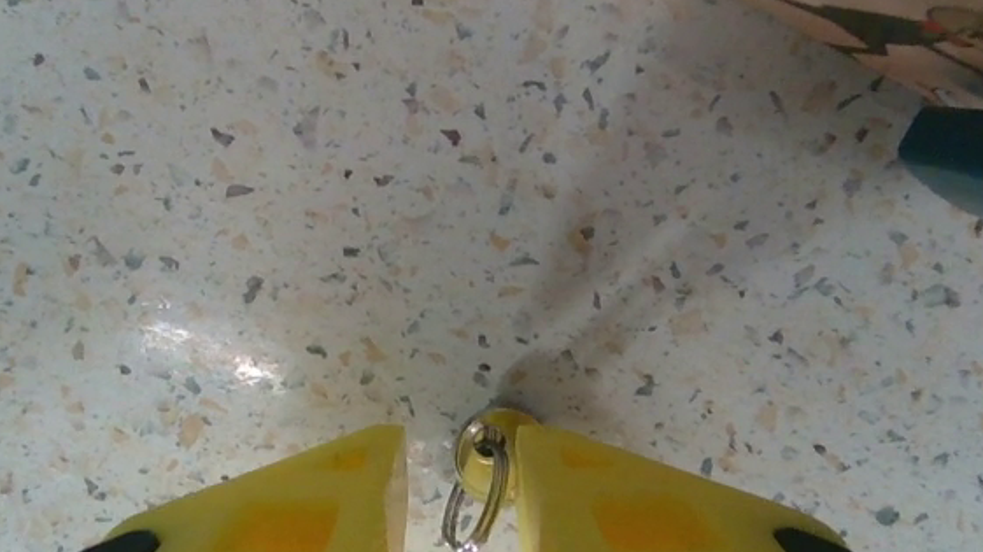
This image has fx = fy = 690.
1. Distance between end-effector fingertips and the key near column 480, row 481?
1.1 cm
